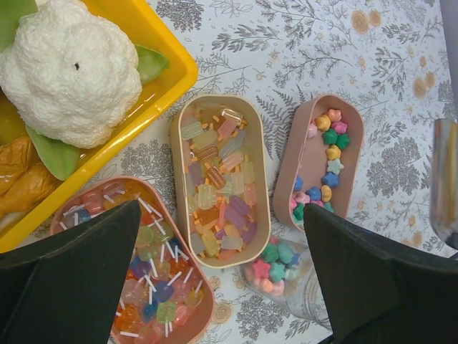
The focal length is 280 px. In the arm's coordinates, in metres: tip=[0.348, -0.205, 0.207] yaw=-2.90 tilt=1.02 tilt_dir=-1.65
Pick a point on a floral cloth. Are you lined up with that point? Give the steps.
Floral cloth: pixel (275, 53)
Spot straight below the gripper: (156, 201)
Gap right in the picture ≈ 0.169 m
Gap up in the picture ≈ 0.202 m
Picture right, in the arm's axes = (cos(yaw), sin(yaw)) = (cos(-2.90), sin(-2.90)) = (-0.971, -0.239)
Picture up, in the arm's axes = (-sin(yaw), cos(yaw)) = (0.239, -0.971)
Move = gap right × picture right + gap up × picture up = 0.169 × (-0.971, -0.239) + 0.202 × (0.239, -0.971) = (-0.116, -0.237) m
New position = tip + move = (0.348, -0.205) + (-0.116, -0.237) = (0.232, -0.442) m
Distance to move = √((-0.116)² + (-0.237)²) = 0.264 m
Lined up (within 0.02 m)? 0.264 ≥ 0.02, so no
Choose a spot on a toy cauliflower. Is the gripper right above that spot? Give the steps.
Toy cauliflower: pixel (70, 77)
Spot straight below the gripper: (156, 201)
Gap right in the picture ≈ -0.077 m
Gap up in the picture ≈ 0.094 m
Picture right, in the arm's axes = (cos(yaw), sin(yaw)) = (cos(-2.90), sin(-2.90)) = (-0.971, -0.239)
Picture up, in the arm's axes = (-sin(yaw), cos(yaw)) = (0.239, -0.971)
Move = gap right × picture right + gap up × picture up = -0.077 × (-0.971, -0.239) + 0.094 × (0.239, -0.971) = (0.097, -0.073) m
New position = tip + move = (0.348, -0.205) + (0.097, -0.073) = (0.445, -0.278) m
Distance to move = √(0.097² + (-0.073)²) = 0.121 m
Lined up (within 0.02 m)? 0.121 ≥ 0.02, so no
